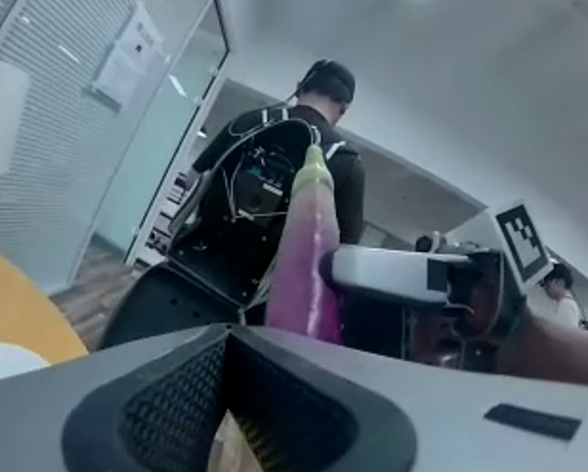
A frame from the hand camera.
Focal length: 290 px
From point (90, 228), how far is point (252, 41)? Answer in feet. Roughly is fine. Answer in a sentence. Going straight from point (90, 228) to point (252, 41) covers 8 feet.
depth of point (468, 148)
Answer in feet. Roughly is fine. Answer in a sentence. The distance from the camera to point (468, 148) is 10 feet.
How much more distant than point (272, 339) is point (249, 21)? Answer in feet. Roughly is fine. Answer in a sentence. Subtracting the depth of point (272, 339) from that of point (249, 21) gives 7 feet.
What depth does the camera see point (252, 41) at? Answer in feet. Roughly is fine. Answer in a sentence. The scene depth at point (252, 41) is 8 feet.
